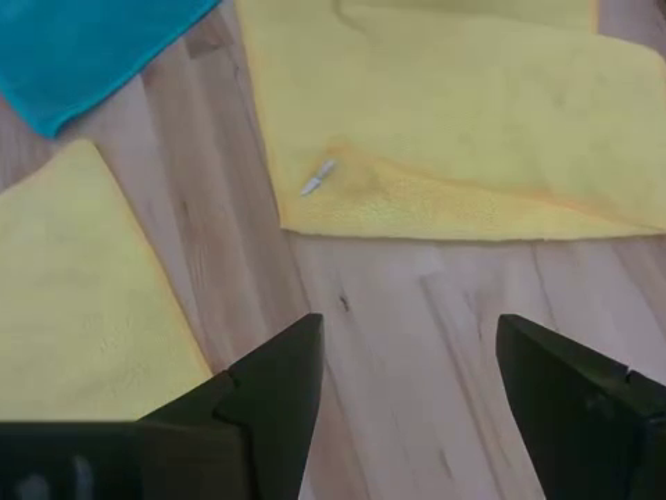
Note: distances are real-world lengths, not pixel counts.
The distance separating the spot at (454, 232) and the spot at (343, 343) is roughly 0.108 metres.
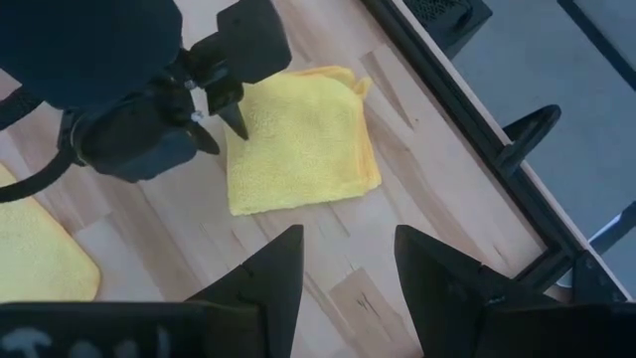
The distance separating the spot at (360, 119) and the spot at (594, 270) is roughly 0.286 metres.
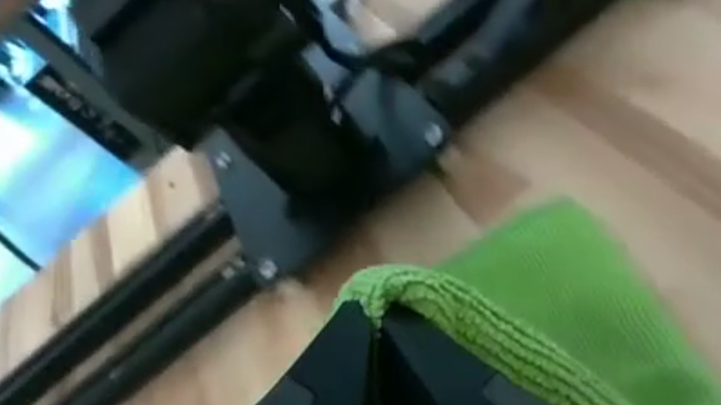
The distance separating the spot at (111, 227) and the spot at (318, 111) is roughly 0.252 metres.
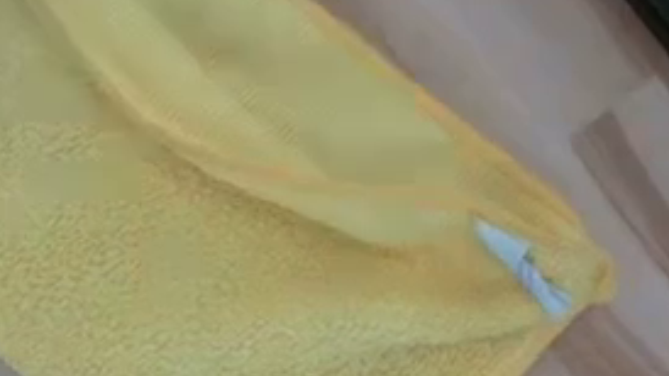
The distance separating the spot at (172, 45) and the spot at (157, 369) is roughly 0.104 metres.
